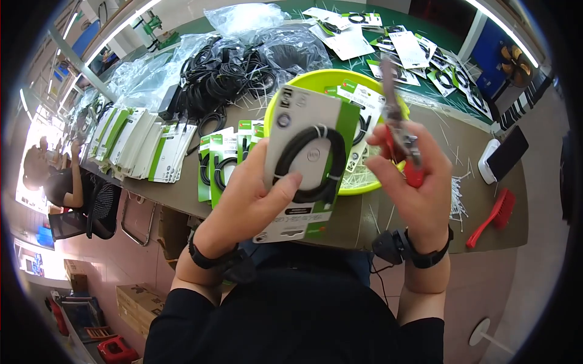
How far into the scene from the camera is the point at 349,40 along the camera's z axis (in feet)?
1.653

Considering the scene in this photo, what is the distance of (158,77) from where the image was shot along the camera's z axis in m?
0.536

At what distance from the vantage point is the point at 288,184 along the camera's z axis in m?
0.168

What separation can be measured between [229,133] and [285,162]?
0.307m

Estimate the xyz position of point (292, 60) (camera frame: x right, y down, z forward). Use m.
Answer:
(0.007, -0.348, 0.472)

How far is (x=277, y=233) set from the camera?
0.726 feet

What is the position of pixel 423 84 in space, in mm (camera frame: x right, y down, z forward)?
(443, -312, 446)

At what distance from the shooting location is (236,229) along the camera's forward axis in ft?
0.535

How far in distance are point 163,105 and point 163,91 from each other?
12.9cm

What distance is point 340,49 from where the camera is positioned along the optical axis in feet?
1.611

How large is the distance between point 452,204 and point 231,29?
978 millimetres

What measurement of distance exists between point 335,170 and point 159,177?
486 mm

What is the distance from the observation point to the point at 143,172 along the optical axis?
17.00 inches

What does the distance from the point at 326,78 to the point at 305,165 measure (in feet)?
0.920

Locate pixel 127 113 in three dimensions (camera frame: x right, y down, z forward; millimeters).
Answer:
(-497, -196, 378)

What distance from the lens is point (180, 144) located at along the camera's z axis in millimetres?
464

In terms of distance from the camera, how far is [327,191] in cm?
20.9

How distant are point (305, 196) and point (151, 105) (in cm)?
58.7
